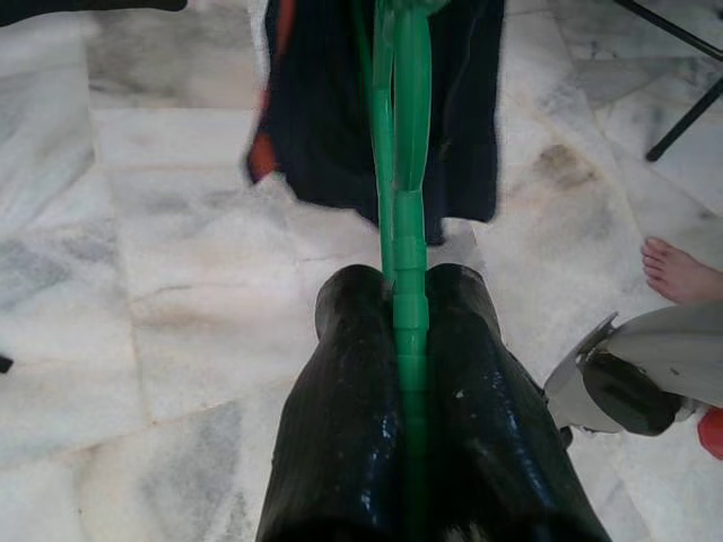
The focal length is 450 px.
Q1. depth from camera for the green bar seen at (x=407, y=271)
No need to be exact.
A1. About 8 cm from the camera.

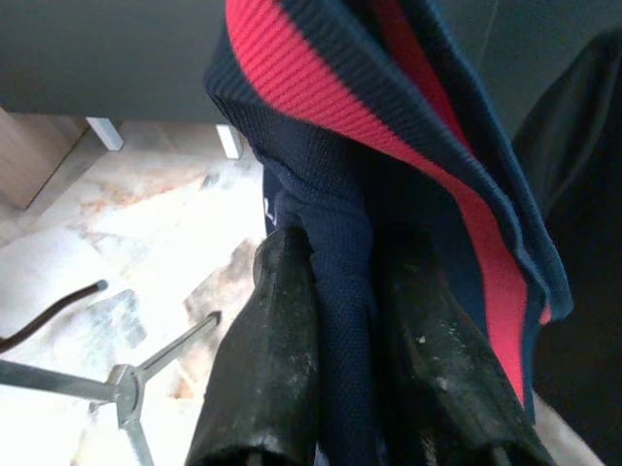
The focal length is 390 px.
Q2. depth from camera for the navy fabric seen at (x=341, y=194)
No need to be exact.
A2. About 7 cm from the camera.

